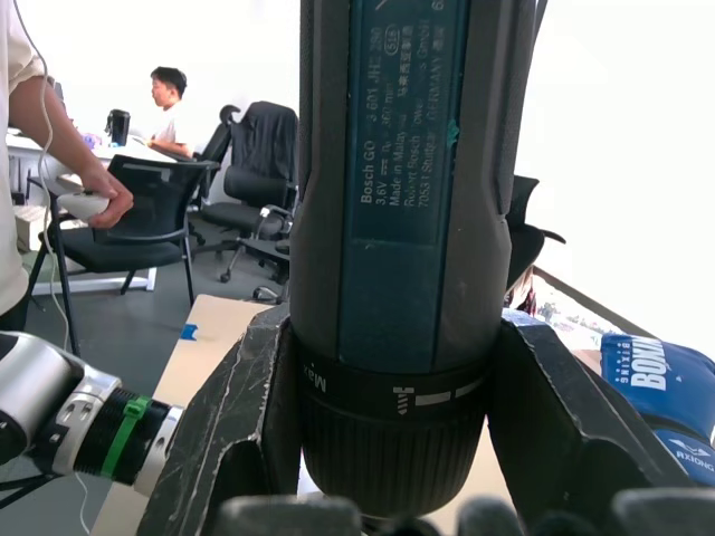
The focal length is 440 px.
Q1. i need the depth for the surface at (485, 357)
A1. The depth is 75 millimetres.

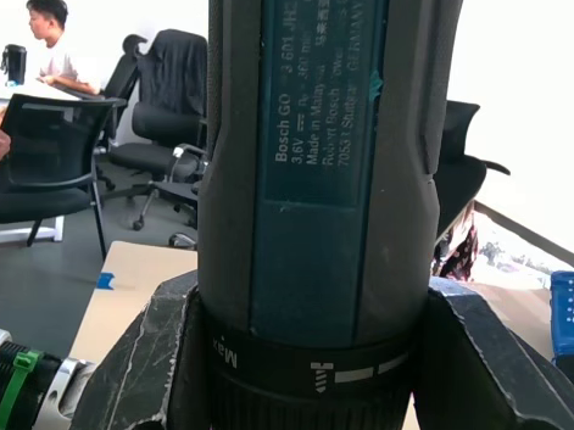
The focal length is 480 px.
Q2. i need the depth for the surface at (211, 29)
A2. The depth is 67 millimetres.

